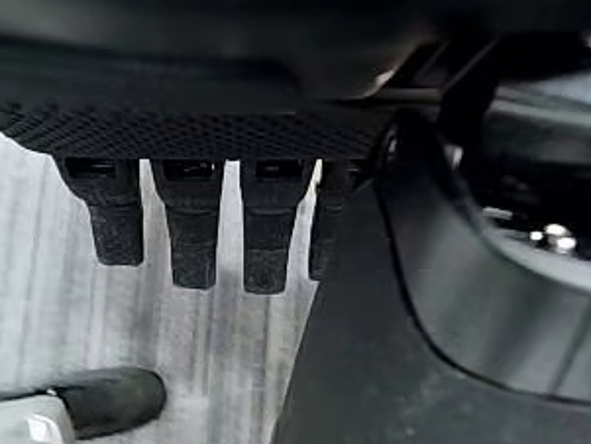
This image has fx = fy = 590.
**How much farther from the viewer is the spot at x=136, y=254 than the spot at x=330, y=435? I need it in cm.**
10.0

**The spot at x=364, y=277 is less than 10cm from camera, true?**
yes

**distance from camera to the spot at x=275, y=244? I need it in cm.**
15.6

**farther from camera: the spot at x=81, y=274 than the spot at x=207, y=215?**
yes

**Depth reading at the spot at x=77, y=329? I need it in cm.**
57.8

**From the spot at x=207, y=215, how far is the spot at x=136, y=254? I need it in cm.**
3.2

